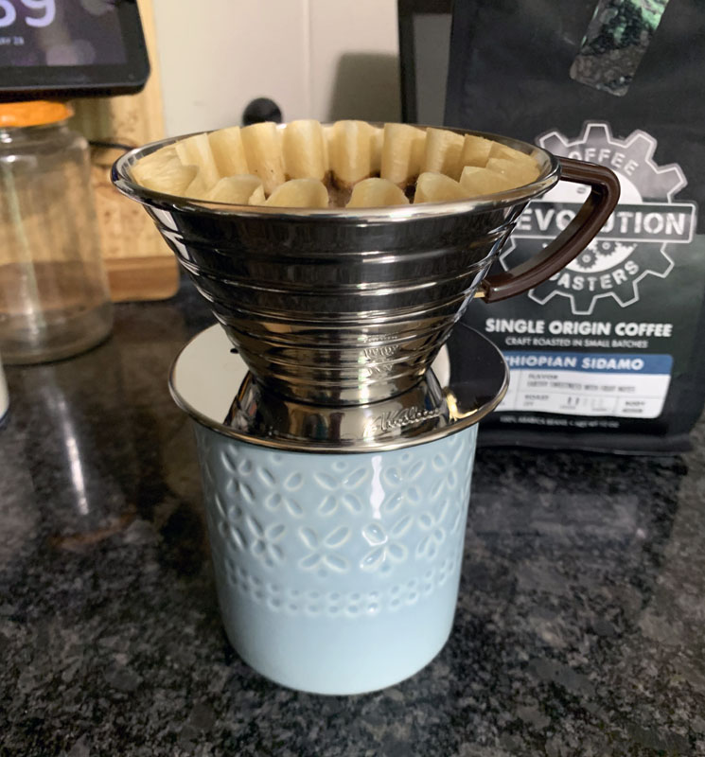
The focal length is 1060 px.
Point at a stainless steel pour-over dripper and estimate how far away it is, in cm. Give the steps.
Location: (355, 295)
Edges: (222, 322), (612, 208)
Size in pixels = sqrt((612 - 222)^2 + (322 - 208)^2) = 406 px
True size ≈ 10.9 cm
Depth = focal length * true size / size in pixels = 1060 * 10.9 / 406 = 28.5 cm
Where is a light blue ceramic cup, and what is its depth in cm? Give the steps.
Location: (336, 556)
Edges: (211, 545), (459, 568)
Size in pixels = sqrt((459 - 211)^2 + (568 - 545)^2) = 249 px
True size ≈ 7.7 cm
Depth = focal length * true size / size in pixels = 1060 * 7.7 / 249 = 32.8 cm
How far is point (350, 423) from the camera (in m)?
0.305
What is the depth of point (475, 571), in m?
0.401
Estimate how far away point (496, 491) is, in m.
0.450
